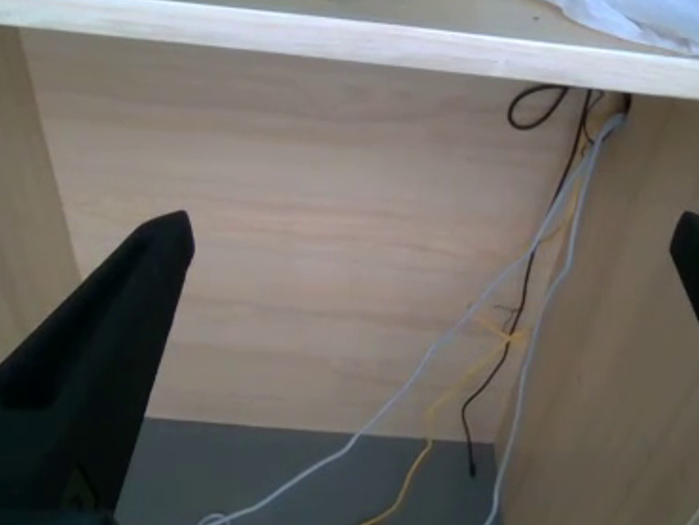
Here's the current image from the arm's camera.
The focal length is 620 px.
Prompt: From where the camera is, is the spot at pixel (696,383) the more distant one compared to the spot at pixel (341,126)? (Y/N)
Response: N

